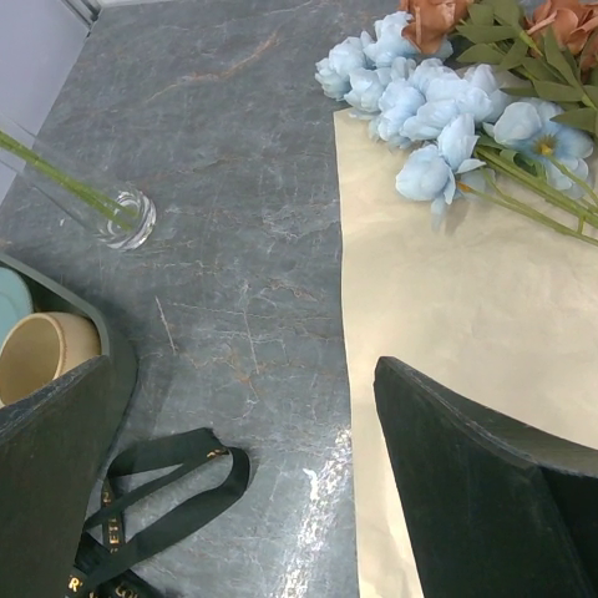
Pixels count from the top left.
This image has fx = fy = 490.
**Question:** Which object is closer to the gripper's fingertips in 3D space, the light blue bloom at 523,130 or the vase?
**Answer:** The light blue bloom.

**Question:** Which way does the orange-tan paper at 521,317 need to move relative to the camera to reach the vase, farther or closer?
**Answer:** Farther.

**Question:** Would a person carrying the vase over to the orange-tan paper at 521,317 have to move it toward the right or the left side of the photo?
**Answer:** Right.

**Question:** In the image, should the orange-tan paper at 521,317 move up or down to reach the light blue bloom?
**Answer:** Up.

